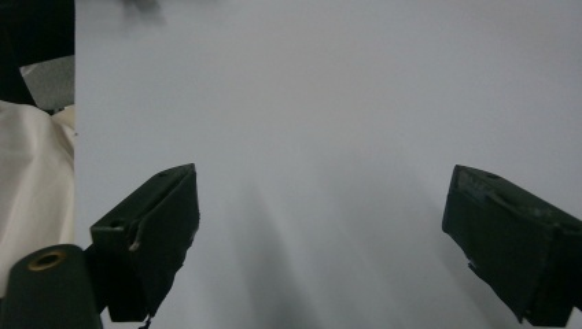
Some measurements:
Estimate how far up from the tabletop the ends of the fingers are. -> Approximately 47 mm.
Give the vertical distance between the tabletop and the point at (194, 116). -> Approximately 0 mm.
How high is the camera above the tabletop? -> Approximately 140 mm.
